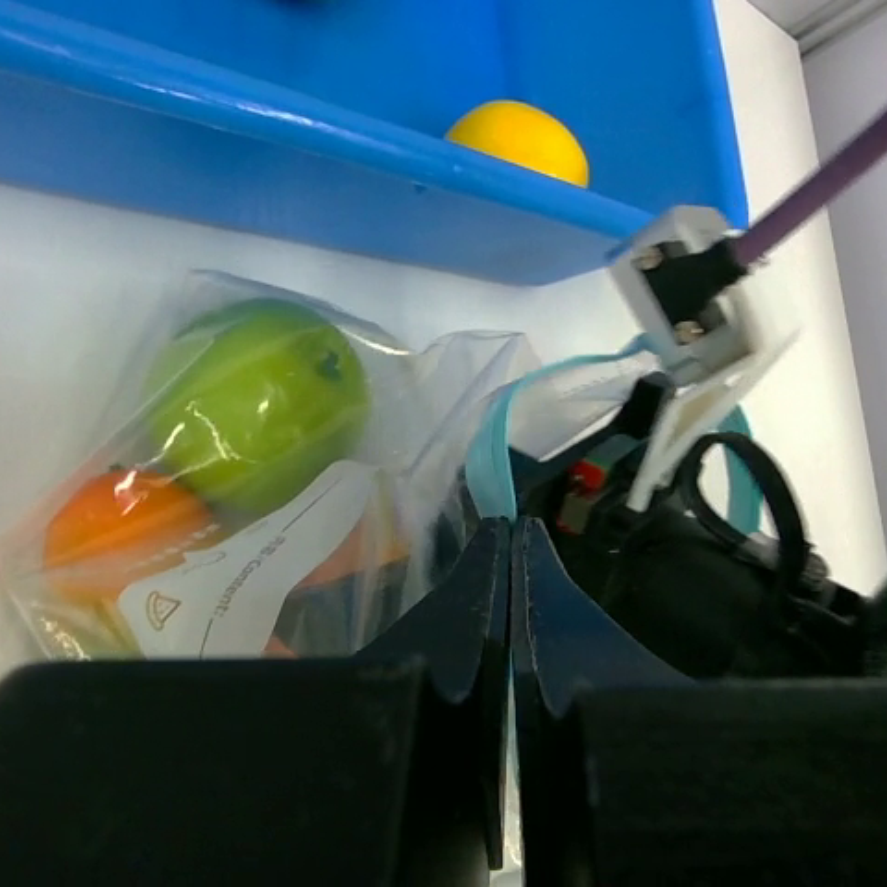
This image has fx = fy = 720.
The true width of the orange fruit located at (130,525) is 2.1 inches.
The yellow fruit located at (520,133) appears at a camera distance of 13.7 inches.
